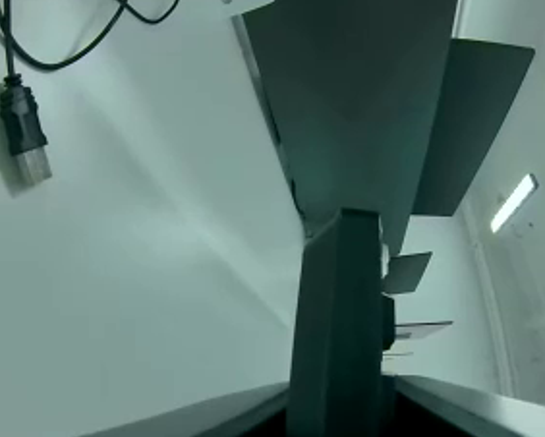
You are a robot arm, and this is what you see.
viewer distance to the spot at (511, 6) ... 2.06 metres
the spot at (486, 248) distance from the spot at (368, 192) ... 4.67 metres
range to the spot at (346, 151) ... 0.47 metres
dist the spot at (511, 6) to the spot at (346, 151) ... 3.53 metres
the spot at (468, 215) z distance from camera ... 4.32 metres
